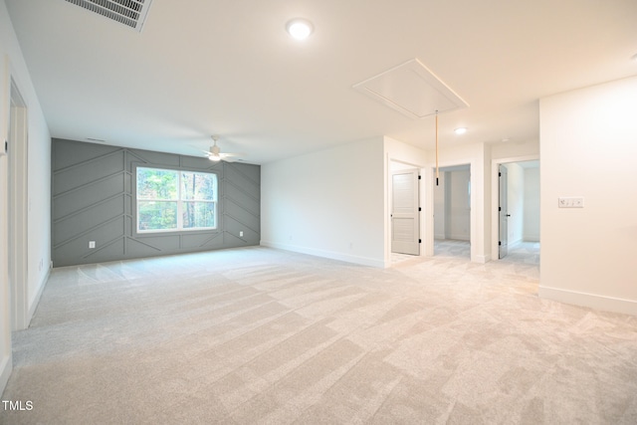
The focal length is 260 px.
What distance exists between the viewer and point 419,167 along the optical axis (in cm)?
621

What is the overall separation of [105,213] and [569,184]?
26.3ft

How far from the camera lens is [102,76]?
2.68m

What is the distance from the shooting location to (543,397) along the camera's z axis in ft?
5.00

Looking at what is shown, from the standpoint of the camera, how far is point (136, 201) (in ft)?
19.9

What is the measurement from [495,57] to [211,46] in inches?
98.4

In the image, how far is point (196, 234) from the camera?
692 centimetres

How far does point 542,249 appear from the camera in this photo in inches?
127

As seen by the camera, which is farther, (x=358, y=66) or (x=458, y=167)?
(x=458, y=167)

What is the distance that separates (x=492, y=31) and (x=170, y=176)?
6.85m

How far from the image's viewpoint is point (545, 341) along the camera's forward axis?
84.6 inches

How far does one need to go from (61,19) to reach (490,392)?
3.82m

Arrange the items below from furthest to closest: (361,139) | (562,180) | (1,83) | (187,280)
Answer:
(361,139) > (187,280) > (562,180) > (1,83)

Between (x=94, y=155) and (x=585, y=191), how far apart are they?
325 inches

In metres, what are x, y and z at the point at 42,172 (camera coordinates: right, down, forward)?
(-4.06, -0.58, 3.83)

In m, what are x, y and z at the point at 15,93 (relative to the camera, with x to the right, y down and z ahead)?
(-2.56, -1.01, 2.20)

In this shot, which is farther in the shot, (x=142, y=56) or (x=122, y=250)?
(x=122, y=250)

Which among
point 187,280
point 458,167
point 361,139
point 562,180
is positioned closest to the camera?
point 562,180

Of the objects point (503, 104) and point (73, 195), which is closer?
point (503, 104)

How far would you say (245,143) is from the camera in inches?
215

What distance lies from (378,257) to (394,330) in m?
2.64

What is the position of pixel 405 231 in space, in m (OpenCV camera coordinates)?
(2.16, 0.47, 6.47)

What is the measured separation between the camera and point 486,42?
6.97ft
